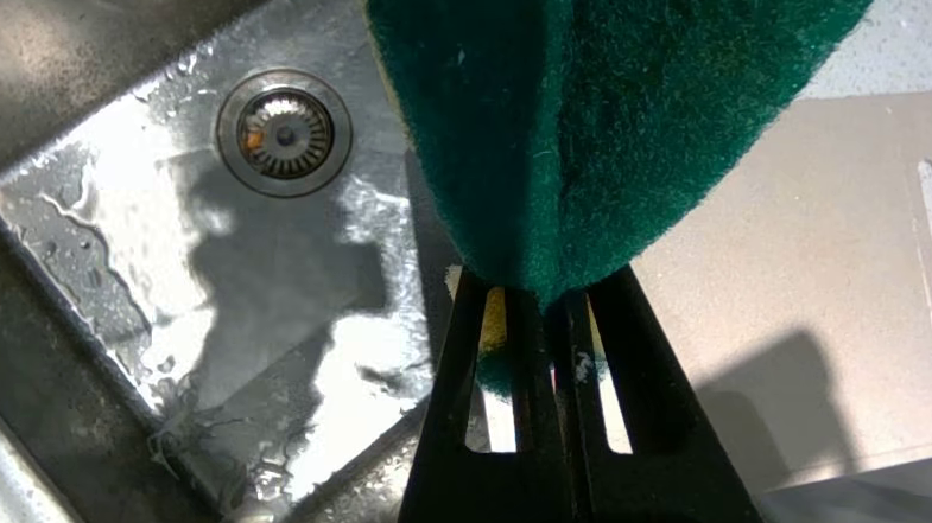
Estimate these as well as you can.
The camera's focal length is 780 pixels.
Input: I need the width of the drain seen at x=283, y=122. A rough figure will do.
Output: Approximately 119 millimeters
